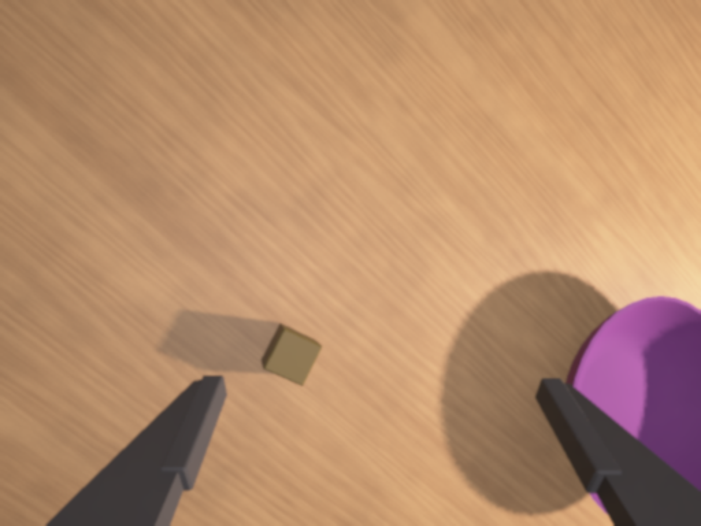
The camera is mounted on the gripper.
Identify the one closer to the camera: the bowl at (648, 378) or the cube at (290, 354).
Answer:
cube
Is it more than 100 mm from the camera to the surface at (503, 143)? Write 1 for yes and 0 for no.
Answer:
1
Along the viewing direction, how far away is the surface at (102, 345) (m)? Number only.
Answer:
0.217
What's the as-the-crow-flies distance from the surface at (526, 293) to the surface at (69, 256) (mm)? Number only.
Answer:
308
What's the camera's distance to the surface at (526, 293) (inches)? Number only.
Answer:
11.7
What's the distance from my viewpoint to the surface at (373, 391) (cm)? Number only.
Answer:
26.1
